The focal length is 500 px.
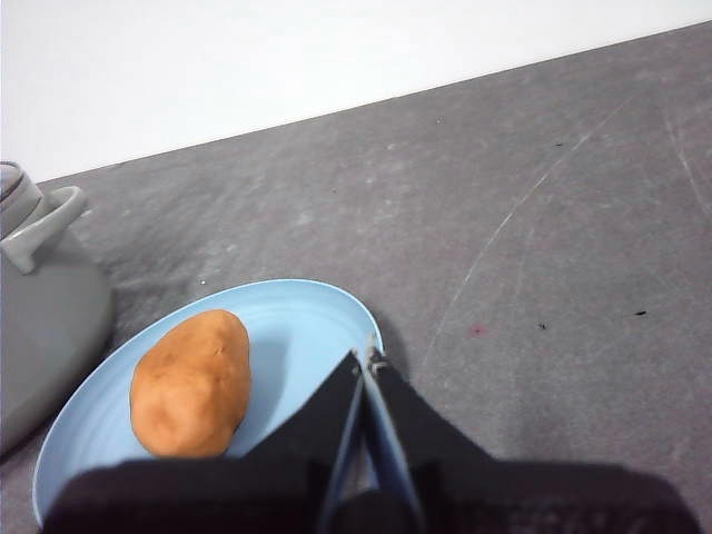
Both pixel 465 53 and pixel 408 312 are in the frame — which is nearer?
pixel 408 312

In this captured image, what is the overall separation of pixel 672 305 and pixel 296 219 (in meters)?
0.328

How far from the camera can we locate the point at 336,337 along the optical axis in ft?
1.060

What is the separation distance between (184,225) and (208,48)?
12.93 inches

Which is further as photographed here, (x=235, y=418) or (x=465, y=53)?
(x=465, y=53)

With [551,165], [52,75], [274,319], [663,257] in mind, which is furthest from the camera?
[52,75]

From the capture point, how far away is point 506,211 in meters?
0.401

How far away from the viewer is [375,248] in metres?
0.410

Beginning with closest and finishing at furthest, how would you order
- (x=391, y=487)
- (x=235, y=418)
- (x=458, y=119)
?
(x=391, y=487)
(x=235, y=418)
(x=458, y=119)

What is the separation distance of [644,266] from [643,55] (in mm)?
421

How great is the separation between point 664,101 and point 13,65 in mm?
896

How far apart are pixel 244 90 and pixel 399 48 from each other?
0.801ft

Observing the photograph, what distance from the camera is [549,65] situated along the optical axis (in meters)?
0.668

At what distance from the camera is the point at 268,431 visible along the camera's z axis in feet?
0.905

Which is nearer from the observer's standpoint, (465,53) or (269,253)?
(269,253)

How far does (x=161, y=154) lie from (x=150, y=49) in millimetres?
160

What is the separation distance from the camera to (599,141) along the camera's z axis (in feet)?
1.486

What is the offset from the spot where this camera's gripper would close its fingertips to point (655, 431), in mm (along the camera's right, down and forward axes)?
(128, 47, 88)

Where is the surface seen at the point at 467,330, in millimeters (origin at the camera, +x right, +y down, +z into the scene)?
(62, 40, 304)

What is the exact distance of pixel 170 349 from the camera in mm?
272

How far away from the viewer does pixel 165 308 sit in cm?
42.1

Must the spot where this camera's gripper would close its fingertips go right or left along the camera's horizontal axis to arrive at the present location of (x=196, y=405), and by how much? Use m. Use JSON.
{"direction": "left", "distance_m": 0.082}

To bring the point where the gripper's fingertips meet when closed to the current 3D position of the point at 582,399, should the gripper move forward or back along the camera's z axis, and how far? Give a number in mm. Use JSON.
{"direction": "forward", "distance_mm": 111}

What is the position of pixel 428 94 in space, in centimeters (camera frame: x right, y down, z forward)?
(9.0, -24.3, 71.1)

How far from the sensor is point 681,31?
636mm

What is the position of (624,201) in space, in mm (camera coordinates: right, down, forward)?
(189, -46, 367)

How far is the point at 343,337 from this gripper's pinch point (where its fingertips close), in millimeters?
188
